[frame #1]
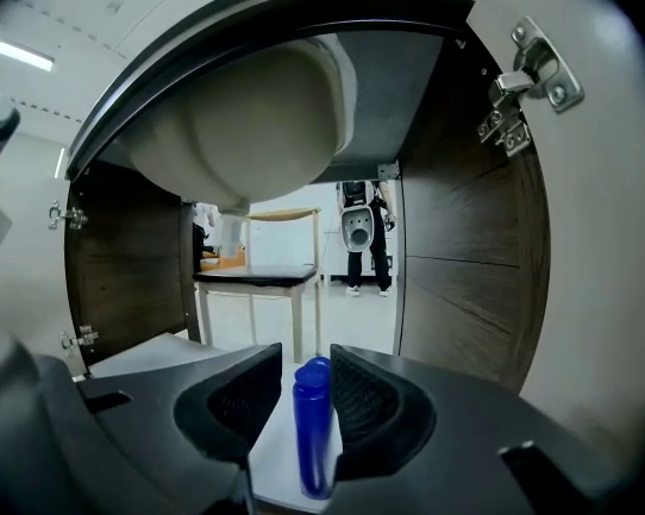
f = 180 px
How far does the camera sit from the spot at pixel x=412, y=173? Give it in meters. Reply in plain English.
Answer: As far as I can tell, the spot at pixel x=412, y=173 is 0.343 metres from the camera.
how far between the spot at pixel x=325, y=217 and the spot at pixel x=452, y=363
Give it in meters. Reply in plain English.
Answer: The actual distance between the spot at pixel x=325, y=217 and the spot at pixel x=452, y=363 is close to 2.879 metres.
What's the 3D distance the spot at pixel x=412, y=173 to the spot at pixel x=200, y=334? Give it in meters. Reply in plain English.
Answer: In the real scene, the spot at pixel x=412, y=173 and the spot at pixel x=200, y=334 are separated by 0.854 metres, point to point.
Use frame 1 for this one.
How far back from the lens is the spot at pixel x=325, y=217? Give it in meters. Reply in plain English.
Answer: The estimated depth of the spot at pixel x=325, y=217 from the camera is 2.946 metres.
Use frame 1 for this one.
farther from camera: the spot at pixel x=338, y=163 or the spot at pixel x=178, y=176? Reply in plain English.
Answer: Comparing the spot at pixel x=338, y=163 with the spot at pixel x=178, y=176, the object at greater depth is the spot at pixel x=338, y=163.
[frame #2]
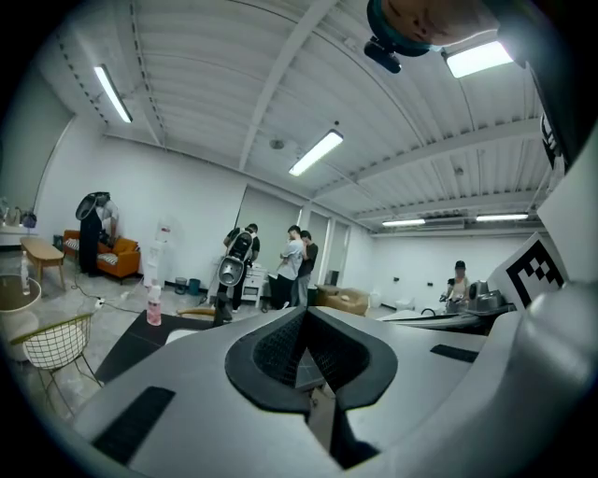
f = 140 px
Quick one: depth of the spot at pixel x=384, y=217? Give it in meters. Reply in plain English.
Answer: The distance from the camera to the spot at pixel x=384, y=217 comes out to 3.451 metres.
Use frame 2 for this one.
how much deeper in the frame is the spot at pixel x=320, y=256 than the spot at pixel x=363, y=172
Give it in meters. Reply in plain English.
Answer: Seen from the camera, the spot at pixel x=320, y=256 lies further off than the spot at pixel x=363, y=172 by about 1.755 metres.
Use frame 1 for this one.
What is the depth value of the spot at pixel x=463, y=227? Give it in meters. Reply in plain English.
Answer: Relative to the camera, the spot at pixel x=463, y=227 sits at a depth of 0.182 metres.
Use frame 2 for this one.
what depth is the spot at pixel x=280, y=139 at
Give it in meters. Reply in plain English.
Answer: The spot at pixel x=280, y=139 lies at roughly 1.555 metres from the camera.
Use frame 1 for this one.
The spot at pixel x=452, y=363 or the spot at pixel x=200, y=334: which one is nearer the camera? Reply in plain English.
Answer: Between the spot at pixel x=452, y=363 and the spot at pixel x=200, y=334, the one more in the foreground is the spot at pixel x=452, y=363.
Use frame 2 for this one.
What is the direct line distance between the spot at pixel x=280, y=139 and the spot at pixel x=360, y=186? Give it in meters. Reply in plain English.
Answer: The distance of the spot at pixel x=280, y=139 from the spot at pixel x=360, y=186 is about 1.610 metres.
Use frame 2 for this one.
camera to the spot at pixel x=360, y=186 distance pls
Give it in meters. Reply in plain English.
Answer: The spot at pixel x=360, y=186 has a depth from the camera of 2.400 metres.
